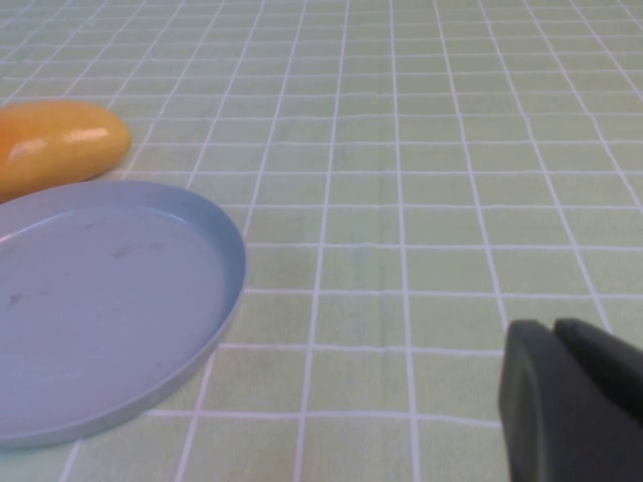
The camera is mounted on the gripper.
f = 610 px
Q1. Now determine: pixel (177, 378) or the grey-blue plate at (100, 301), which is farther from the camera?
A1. grey-blue plate at (100, 301)

